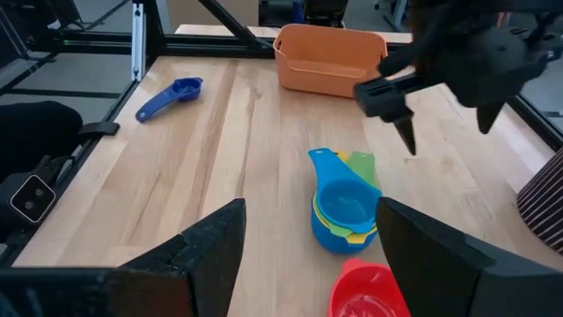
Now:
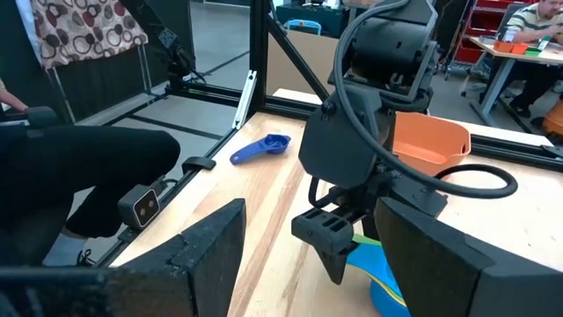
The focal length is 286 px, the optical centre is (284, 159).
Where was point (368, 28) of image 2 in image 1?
out of view
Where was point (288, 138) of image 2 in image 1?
[199, 80]
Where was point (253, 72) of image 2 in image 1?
[139, 6]
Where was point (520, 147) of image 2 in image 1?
hidden
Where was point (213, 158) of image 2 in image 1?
[115, 121]
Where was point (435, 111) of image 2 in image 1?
[351, 24]
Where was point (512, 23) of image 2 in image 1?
out of view
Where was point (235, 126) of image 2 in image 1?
[135, 77]
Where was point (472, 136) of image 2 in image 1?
[388, 45]
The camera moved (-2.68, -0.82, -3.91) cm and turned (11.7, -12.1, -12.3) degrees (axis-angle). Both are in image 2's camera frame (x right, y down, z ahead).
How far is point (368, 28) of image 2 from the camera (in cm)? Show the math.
Same point in image 1: out of view, so can't triangulate
Depth ≈ 25.2 cm
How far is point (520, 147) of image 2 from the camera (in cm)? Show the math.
Same point in image 1: hidden, so can't triangulate
Depth ≈ 61.6 cm
